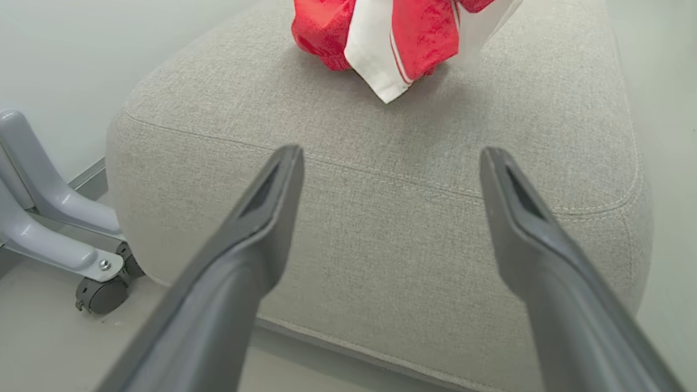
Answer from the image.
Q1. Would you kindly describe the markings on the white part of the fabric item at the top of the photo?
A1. It has thin red stripes running along it.

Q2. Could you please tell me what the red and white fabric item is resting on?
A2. On the grey upholstered seat

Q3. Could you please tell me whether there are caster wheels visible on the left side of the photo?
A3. Yes, there are dark caster wheels at the lower left.

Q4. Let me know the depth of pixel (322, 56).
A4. 38.8 centimetres.

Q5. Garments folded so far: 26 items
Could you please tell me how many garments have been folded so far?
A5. 26 items

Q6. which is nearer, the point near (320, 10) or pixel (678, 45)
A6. The point near (320, 10).

